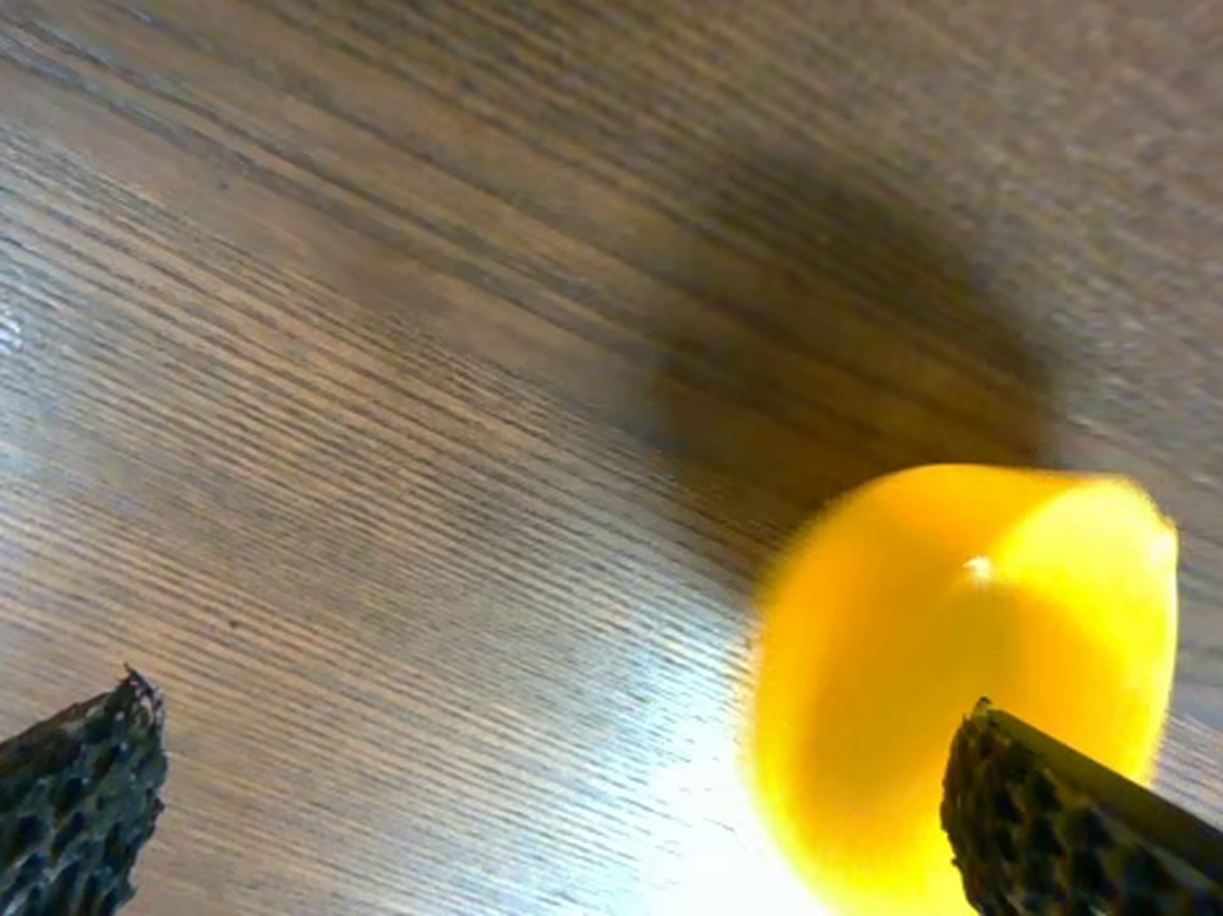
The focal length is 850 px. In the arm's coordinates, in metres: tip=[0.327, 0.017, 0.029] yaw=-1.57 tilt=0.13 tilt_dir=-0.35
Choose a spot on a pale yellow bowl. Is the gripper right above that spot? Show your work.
Pale yellow bowl: pixel (912, 615)
Going straight down, the gripper lands at: (551, 580)
Offset right in the picture ≈ 0.052 m
Offset up in the picture ≈ 0.000 m
Picture right, in the arm's axes = (cos(yaw), sin(yaw)) = (cos(-1.57), sin(-1.57)) = (0.001, -1.000)
Picture up, in the arm's axes = (-sin(yaw), cos(yaw)) = (1.000, 0.001)
Move = offset right × picture right + offset up × picture up = 0.052 × (0.001, -1.000) + 0.000 × (1.000, 0.001) = (0.000, -0.052) m
New position = tip + move = (0.327, 0.017) + (0.000, -0.052) = (0.327, -0.035) m
Length of the move = √(0.000² + (-0.052)²) = 0.052 m
Lined up (within 0.02 m)? 0.052 ≥ 0.02, so no
